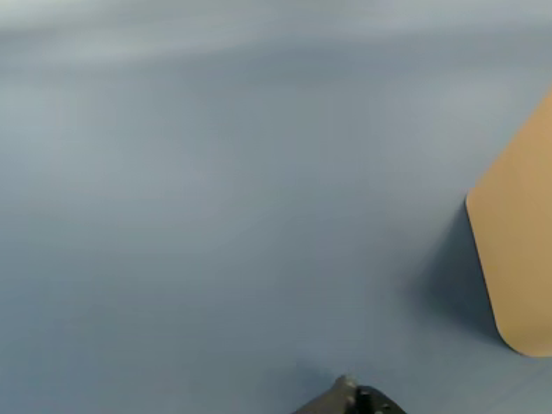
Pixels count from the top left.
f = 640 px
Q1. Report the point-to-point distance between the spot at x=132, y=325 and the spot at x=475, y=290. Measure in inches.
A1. The Euclidean distance from the spot at x=132, y=325 to the spot at x=475, y=290 measures 3.6 inches.

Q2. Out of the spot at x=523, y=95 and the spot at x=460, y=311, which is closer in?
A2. The nearer to the camera, of the spot at x=523, y=95 and the spot at x=460, y=311, is the spot at x=460, y=311.

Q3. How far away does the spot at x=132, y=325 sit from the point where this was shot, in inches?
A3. The distance from the camera to the spot at x=132, y=325 comes out to 6.5 inches.

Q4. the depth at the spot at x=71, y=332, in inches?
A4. The distance from the camera to the spot at x=71, y=332 comes out to 6.5 inches.

